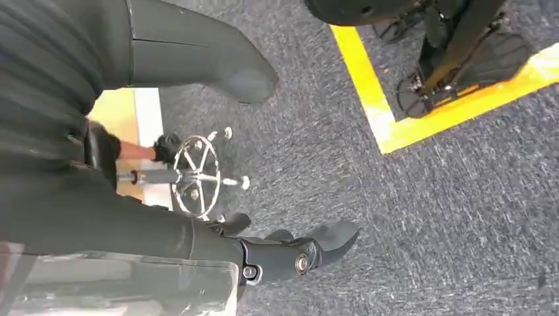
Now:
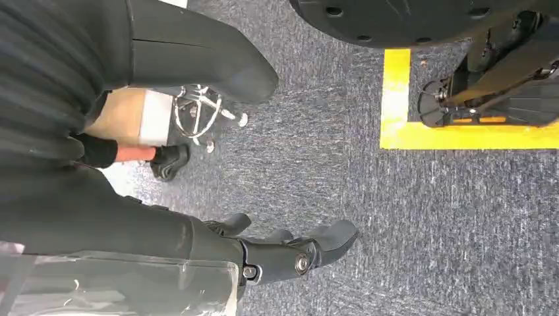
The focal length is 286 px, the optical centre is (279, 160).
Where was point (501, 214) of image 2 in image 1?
[519, 166]
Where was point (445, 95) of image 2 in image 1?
[419, 84]
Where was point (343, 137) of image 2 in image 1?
[345, 159]
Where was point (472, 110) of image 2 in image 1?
[448, 87]
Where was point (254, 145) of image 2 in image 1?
[263, 202]
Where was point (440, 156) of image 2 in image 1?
[439, 139]
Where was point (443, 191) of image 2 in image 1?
[457, 167]
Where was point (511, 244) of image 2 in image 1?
[544, 189]
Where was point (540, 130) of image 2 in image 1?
[512, 82]
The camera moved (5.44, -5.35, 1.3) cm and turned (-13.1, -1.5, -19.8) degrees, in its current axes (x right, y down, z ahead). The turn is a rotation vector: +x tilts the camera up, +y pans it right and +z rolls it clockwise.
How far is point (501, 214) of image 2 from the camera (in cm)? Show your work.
Same point in image 1: (519, 166)
Lens distortion: small
Without the rotation = (519, 166) rotated by (13.1, 1.5, 19.8) degrees = (524, 185)
Parallax in y = 185 - 214 = -29 px
Pixels from centre = 185 - 160 = 25 px
Depth = (focal length · move down - pixels from centre · move ahead) / parallax = (286 · (-5.35) - 25 · 1.3) / (-29) = (-1530.1 - 32.5) / (-29) = -1562.6 / (-29) = 53.9 cm
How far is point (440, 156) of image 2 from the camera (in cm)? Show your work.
Same point in image 1: (439, 139)
Lens distortion: small
Without the rotation = (439, 139) rotated by (13.1, 1.5, 19.8) degrees = (461, 132)
Parallax in y = 132 - 156 = -24 px
Pixels from centre = 132 - 160 = -28 px
Depth = (focal length · move down - pixels from centre · move ahead) / parallax = (286 · (-5.35) - (-28) · 1.3) / (-24) = (-1530.1 - (-36.4)) / (-24) = -1493.7 / (-24) = 62.2 cm
